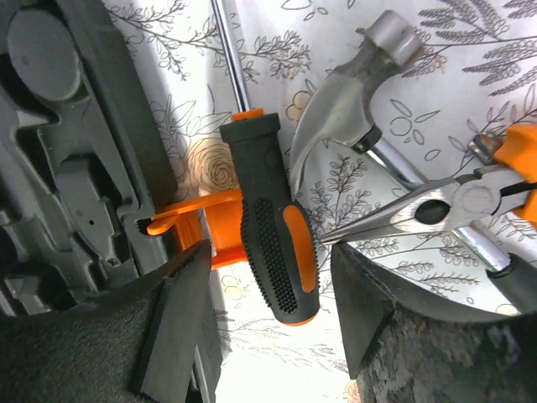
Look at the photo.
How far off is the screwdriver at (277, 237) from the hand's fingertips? 0.7 in in a straight line.
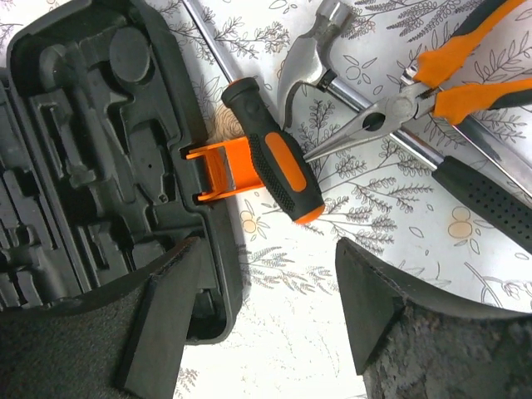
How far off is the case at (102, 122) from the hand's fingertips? 6.8 in in a straight line.
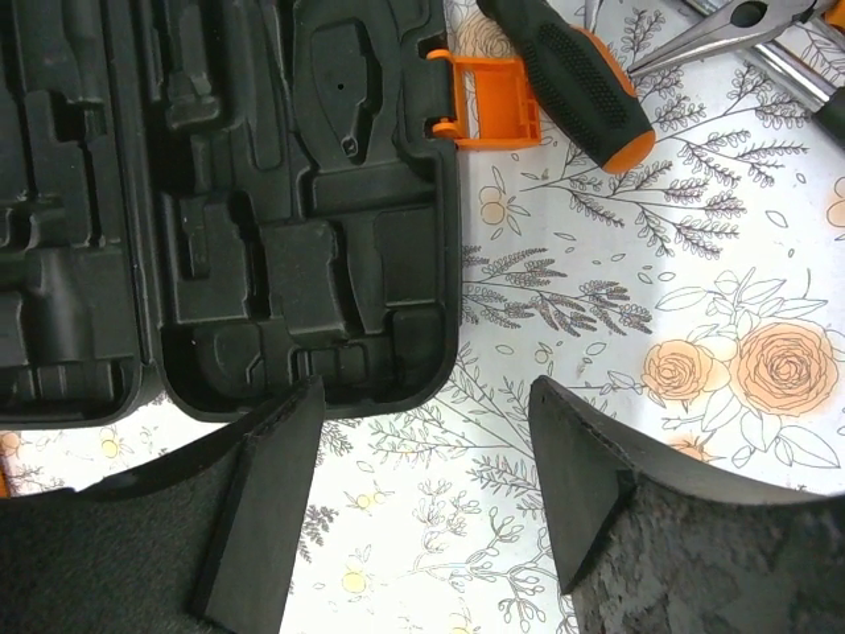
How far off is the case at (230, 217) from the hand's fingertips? 5.3 in in a straight line.
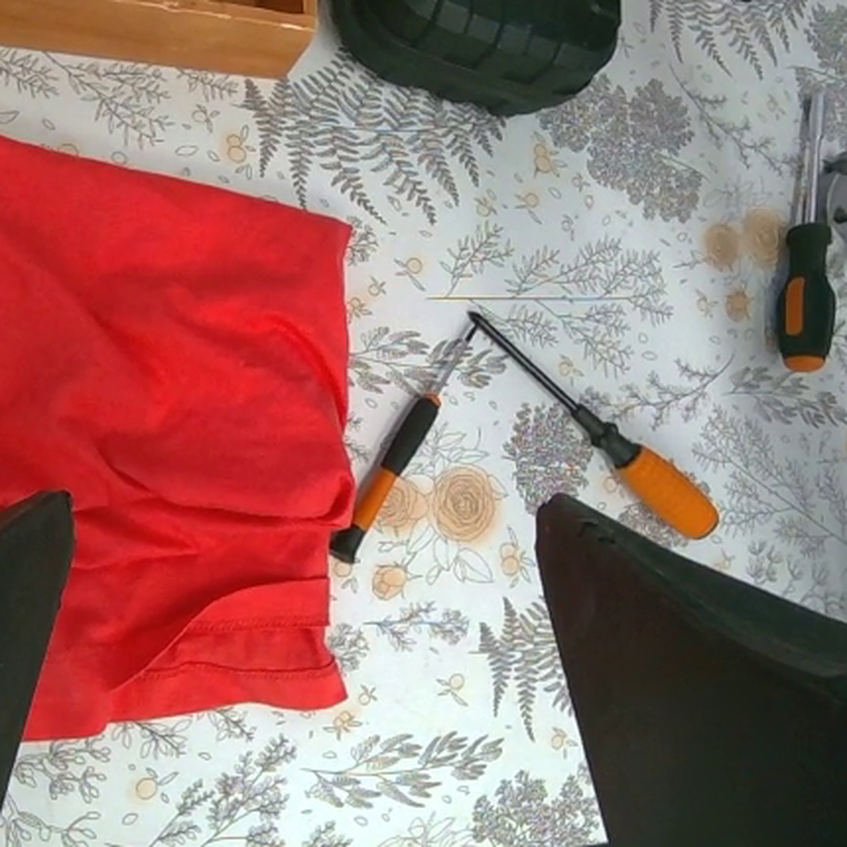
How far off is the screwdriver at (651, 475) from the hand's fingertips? 13.0 in in a straight line.
